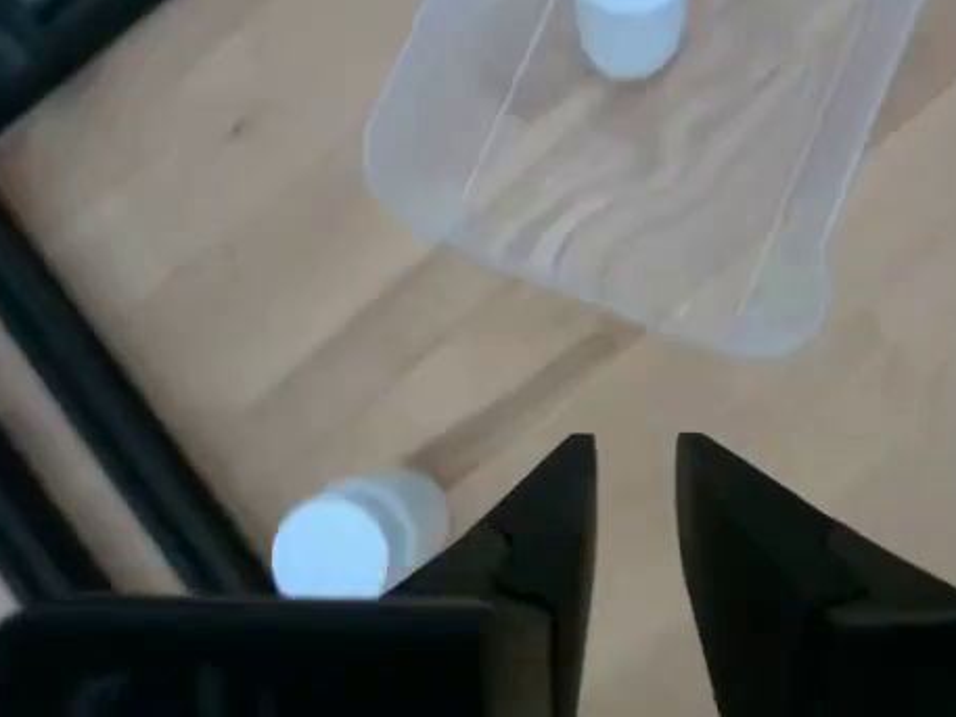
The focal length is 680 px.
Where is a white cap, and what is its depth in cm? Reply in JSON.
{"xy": [362, 532], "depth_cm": 19.9}
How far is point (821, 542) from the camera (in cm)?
6.8
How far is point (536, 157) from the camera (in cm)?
27.7
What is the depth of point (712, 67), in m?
0.275
